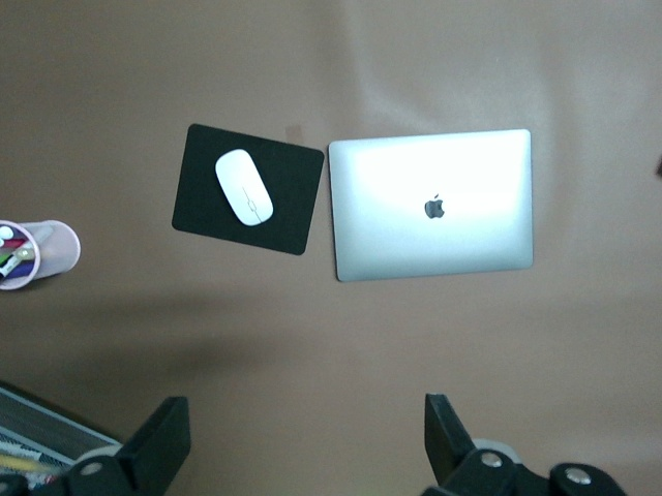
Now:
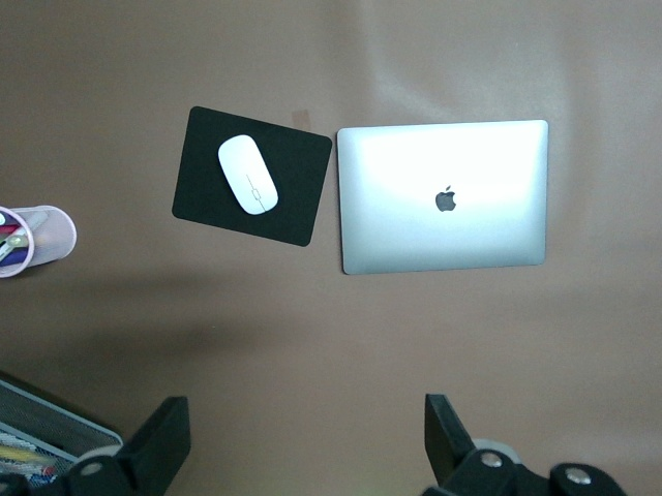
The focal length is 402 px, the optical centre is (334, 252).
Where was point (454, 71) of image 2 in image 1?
[439, 85]
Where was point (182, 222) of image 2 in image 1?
[182, 234]
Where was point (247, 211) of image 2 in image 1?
[244, 222]
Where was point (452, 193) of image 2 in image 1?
[440, 201]
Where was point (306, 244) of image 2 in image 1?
[301, 253]
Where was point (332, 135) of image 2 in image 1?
[324, 149]
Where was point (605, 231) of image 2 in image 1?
[591, 235]
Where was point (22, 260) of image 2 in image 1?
[28, 273]
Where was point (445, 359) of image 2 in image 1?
[439, 363]
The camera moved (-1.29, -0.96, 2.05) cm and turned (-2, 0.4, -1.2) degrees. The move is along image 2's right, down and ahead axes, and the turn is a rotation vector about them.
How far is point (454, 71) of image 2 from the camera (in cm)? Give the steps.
Match in image 1: (439, 85)
Lens distortion: small
Corrected for the turn = (439, 85) rotated by (2, -0.4, 1.2) degrees = (441, 71)
Disparity in x = 441 - 454 = -13 px
Pixels from centre = 441 - 334 = 107 px
Depth = (focal length * move right - pixels from centre * move ahead) / disparity = (402 * (-1.29) - 107 * 2.05) / (-13) = (-518.58 - 219.35) / (-13) = -737.93 / (-13) = 56.8 cm
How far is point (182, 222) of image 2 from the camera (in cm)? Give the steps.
Match in image 1: (182, 234)
Lens distortion: small
Corrected for the turn = (182, 234) rotated by (2, -0.4, 1.2) degrees = (179, 217)
Disparity in y = 217 - 222 = -5 px, too small to triangulate
Estimated depth: about 58.8 cm
